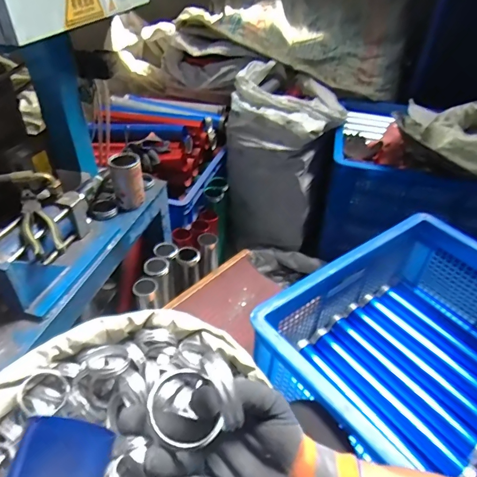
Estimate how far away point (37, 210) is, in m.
0.650
